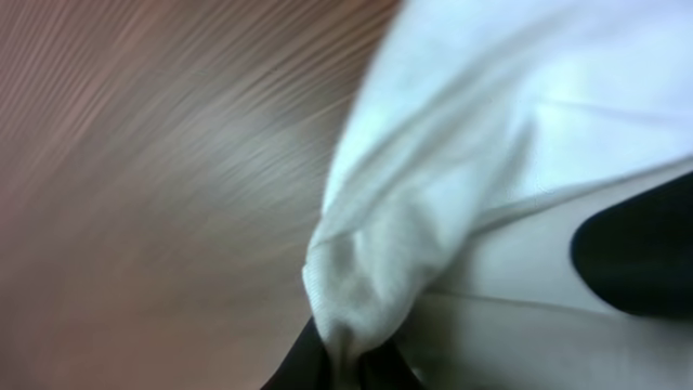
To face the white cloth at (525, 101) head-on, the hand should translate 38 mm to the right and 59 mm up.
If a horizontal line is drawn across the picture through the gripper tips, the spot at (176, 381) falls below it.
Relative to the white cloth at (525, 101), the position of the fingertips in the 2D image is lower.
